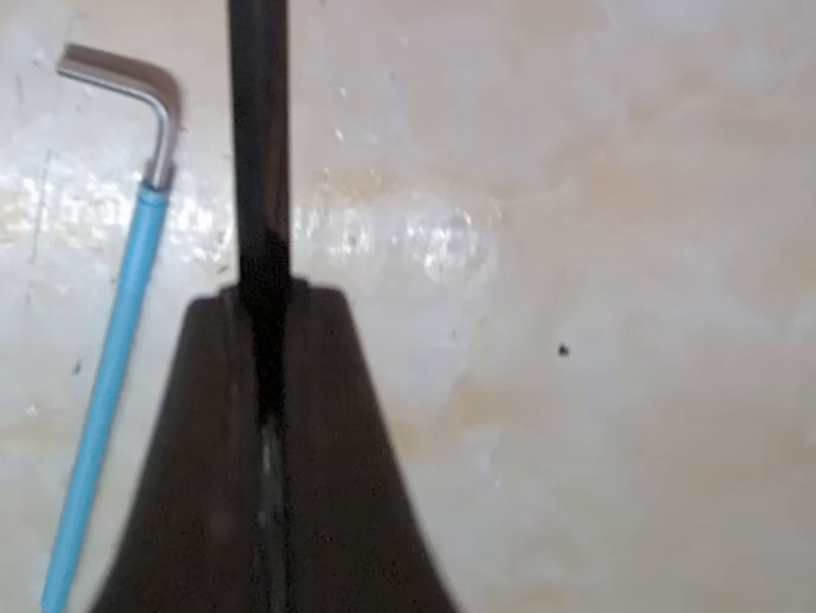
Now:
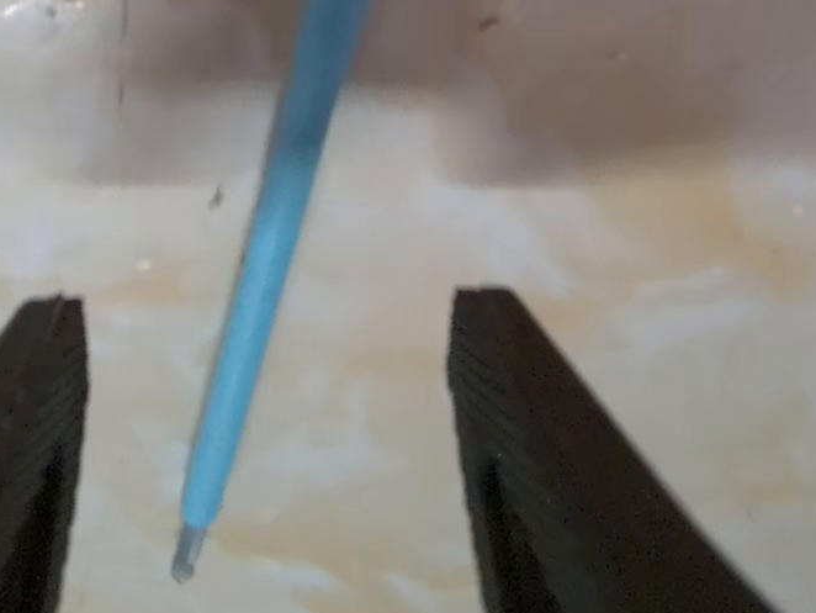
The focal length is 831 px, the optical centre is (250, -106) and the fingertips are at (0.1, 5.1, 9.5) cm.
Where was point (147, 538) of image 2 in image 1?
out of view
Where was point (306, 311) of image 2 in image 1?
[125, 451]
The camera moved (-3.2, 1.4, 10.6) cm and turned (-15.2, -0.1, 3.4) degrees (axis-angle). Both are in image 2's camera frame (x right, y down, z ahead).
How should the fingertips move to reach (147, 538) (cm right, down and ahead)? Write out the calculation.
Same point in image 1: out of view, so can't triangulate
Depth by eye ~ 14.4 cm
Right of the camera ~ -1.8 cm
Down from the camera ~ 10.4 cm
From the fingertips = (right, down, depth) - fingertips = (-1.8, 10.4, 14.4) - (0.1, 5.1, 9.5) = (-1.9, 5.3, 4.9) cm
Between the fingers? no
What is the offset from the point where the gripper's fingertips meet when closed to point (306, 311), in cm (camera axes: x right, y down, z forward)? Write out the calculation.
Same point in image 1: (125, 451)
Lens distortion: small
Without the rotation = (125, 451) rotated by (15.2, 0.1, -3.4) degrees = (165, 179)
Disparity in x = 165 - 306 = -141 px
Pixels from centre = 165 - 250 = -85 px
Depth = (focal length * move right - pixels from centre * move ahead) / disparity = (831 * (-3.2) - (-85) * 10.6) / (-141) = (-2659.2 - (-901)) / (-141) = -1758.2 / (-141) = 12.5 cm
Right of the camera ~ 0.8 cm
Down from the camera ~ 5.9 cm
From the fingertips = (right, down, depth) - fingertips = (0.8, 5.9, 12.5) - (0.1, 5.1, 9.5) = (0.7, 0.8, 3.0) cm
Between the fingers? no
